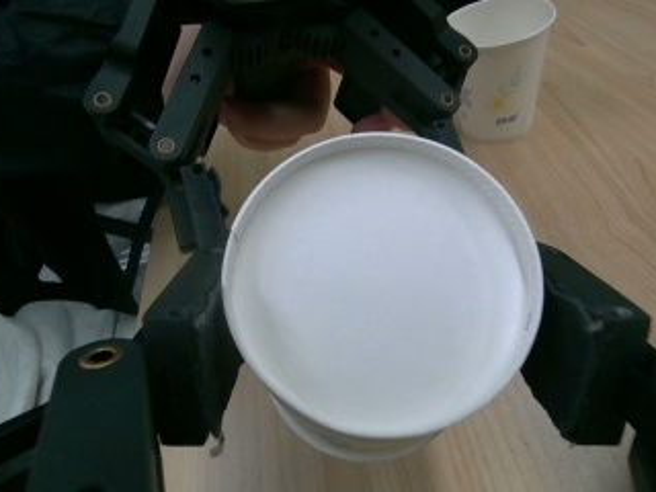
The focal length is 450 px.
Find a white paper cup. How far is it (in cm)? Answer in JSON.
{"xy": [384, 277], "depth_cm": 8.1}
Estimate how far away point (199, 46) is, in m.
0.14
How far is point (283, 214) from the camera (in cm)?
8.5
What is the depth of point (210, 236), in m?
0.12
